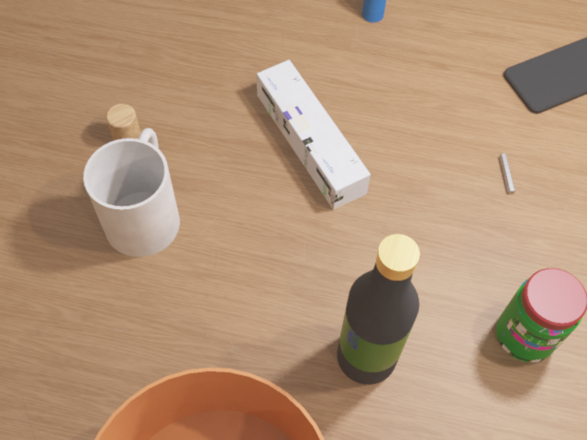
**Question:** Distance from camera: which is greater, the jar near (541, 314) or the box near (313, 135)?
**Answer:** the box

**Question:** Is the camera closer to the bottle near (380, 313) than to pixel (197, 151)? Yes or no?
**Answer:** yes

**Question:** Please compute the straight-line distance between pixel (275, 238) and the jar near (541, 314).
**Answer:** 0.287m

**Question:** please estimate depth for pixel (512, 209)
**Answer:** 0.852m

**Question:** I'd like the distance from the camera to pixel (275, 238).
**Answer:** 0.829m

**Question:** Work out how far pixel (237, 84) is from the camera's viewpoint.
**Answer:** 0.928m

**Question:** Looking at this photo, what's the depth of pixel (363, 170)?
**Answer:** 0.823m

